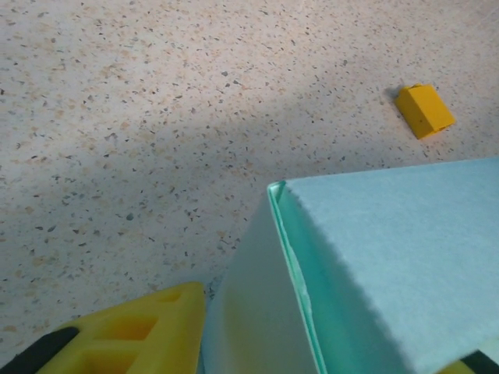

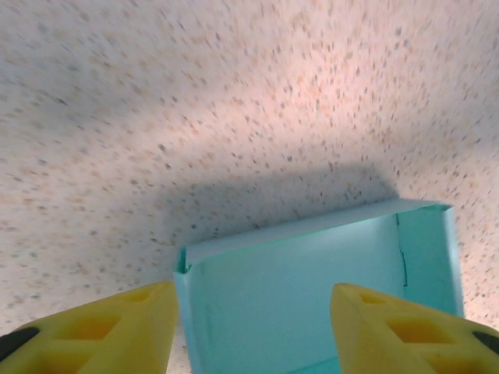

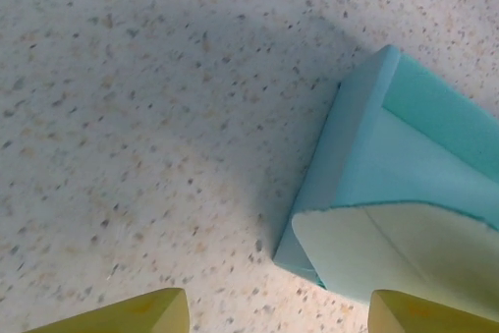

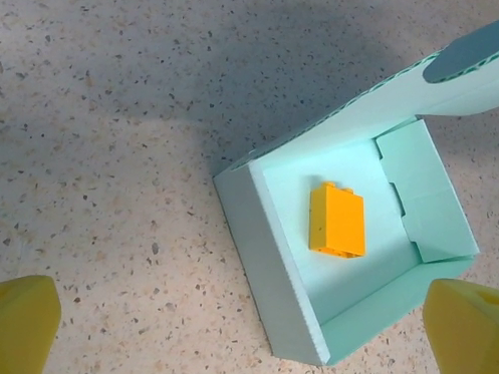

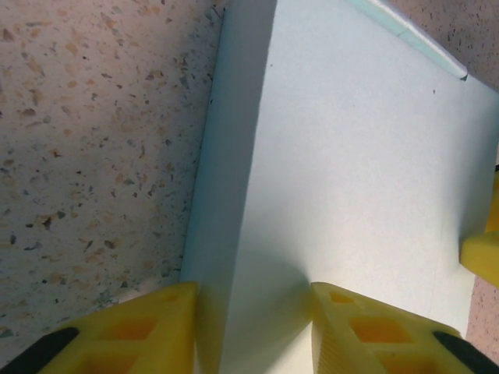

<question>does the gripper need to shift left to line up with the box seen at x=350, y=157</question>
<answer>No.</answer>
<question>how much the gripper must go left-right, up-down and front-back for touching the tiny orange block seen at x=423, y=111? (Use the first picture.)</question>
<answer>Shift 13.0 cm right, 1.9 cm up and 16.7 cm forward.</answer>
